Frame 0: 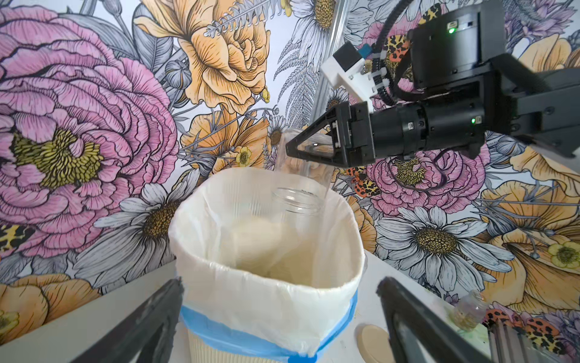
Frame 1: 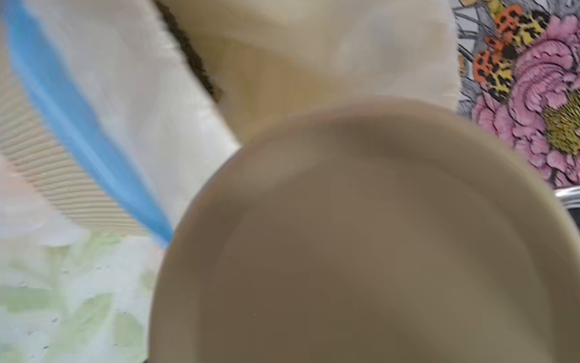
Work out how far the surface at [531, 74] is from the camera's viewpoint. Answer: Roughly 677 mm.
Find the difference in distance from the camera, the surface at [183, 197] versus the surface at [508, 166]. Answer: Roughly 174 mm.
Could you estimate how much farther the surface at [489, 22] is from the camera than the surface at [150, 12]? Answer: Roughly 528 mm.
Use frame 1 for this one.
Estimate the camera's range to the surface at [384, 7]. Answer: Roughly 375 mm.
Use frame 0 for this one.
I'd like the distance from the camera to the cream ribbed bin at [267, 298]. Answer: Roughly 198 mm.
